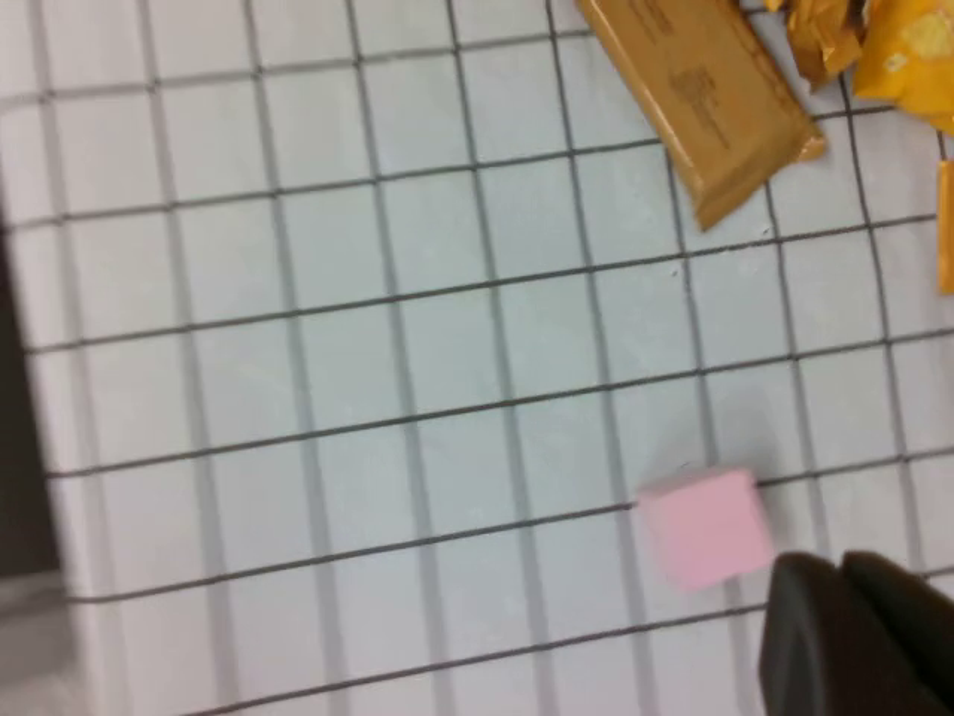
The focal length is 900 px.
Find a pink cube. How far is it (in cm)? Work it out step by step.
Pixel: (704, 515)
Endpoints: (657, 543), (760, 508)
Span in pixels = √((760 − 657)² + (543 − 508)²) = 109 px
True span ≈ 4.1 cm
Depth = focal length × true span ÷ span in pixels = 900 × 4.1 ÷ 109 = 33.9 cm
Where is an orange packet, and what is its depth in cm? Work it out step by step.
Pixel: (720, 105)
Endpoints: (644, 113), (762, 48)
Span in pixels = √((762 − 644)² + (113 − 48)²) = 135 px
True span ≈ 5.4 cm
Depth = focal length × true span ÷ span in pixels = 900 × 5.4 ÷ 135 = 36.0 cm
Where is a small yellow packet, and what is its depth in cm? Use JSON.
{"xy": [905, 66], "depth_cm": 36.6}
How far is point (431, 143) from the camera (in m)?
0.369
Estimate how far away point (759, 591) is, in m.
0.383
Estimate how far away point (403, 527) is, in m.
0.367
